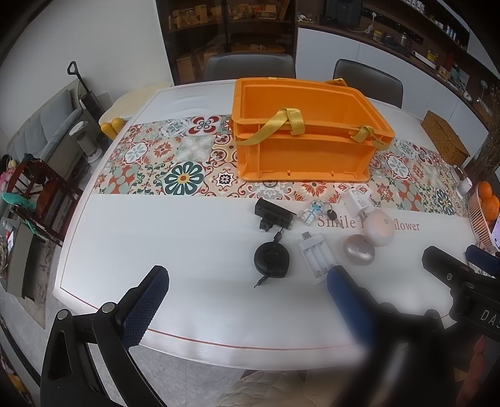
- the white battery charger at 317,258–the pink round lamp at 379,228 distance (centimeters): 13.3
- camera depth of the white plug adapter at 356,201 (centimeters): 31.3
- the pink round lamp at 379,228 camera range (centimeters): 28.7
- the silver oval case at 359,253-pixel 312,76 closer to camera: silver oval case at 359,253
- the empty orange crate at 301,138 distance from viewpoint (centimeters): 27.6
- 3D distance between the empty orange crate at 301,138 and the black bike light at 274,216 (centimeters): 13.5
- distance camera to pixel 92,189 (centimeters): 39.8
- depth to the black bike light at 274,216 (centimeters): 31.5
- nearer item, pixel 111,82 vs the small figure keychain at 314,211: small figure keychain at 314,211
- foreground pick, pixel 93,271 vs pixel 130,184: pixel 93,271
